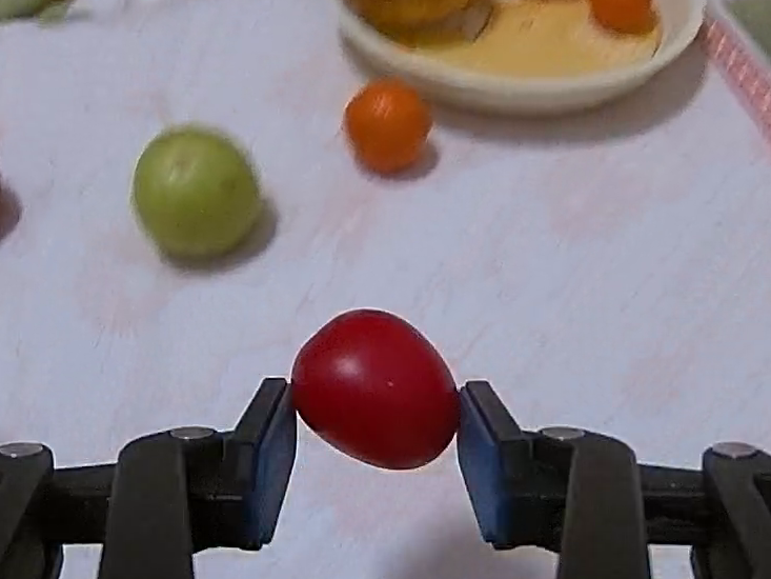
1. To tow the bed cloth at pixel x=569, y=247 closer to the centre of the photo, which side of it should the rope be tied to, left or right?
Left
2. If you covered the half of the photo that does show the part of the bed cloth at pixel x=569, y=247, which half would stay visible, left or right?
Left
